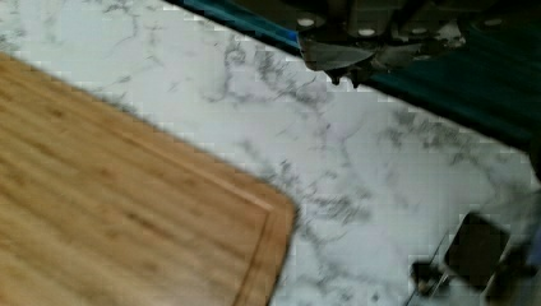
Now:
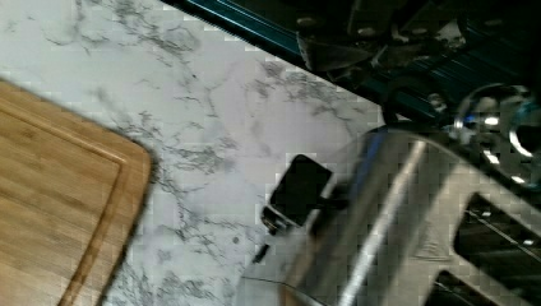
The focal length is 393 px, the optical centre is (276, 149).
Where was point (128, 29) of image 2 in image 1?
[269, 85]
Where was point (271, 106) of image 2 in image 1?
[404, 155]
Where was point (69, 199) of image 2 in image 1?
[223, 244]
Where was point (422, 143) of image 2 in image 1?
out of view
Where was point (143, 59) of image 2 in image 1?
[282, 112]
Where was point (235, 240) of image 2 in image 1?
[375, 296]
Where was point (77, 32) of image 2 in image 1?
[226, 89]
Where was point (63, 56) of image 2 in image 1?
[214, 112]
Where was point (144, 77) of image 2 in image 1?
[283, 129]
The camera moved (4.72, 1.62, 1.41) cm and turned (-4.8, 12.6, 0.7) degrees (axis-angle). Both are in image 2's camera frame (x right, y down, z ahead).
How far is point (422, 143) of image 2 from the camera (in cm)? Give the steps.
Match in image 1: out of view, so can't triangulate
Estimated depth ≈ 22.5 cm
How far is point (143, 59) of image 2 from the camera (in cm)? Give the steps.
Match in image 1: (282, 112)
Lens distortion: small
With the camera's turn undone = (282, 112) rotated by (4.8, -12.6, -0.7) degrees = (193, 78)
Disparity in x = 193 − 143 = 50 px
Pixels from centre = 193 − 276 = -83 px
Depth = (focal length × move right − pixels from centre × move ahead) ÷ disparity = (393 × 4.72 − (-83) × 1.41) ÷ 50 = (1854.96 − (-117.03)) ÷ 50 = 1971.99 ÷ 50 = 39.4 cm
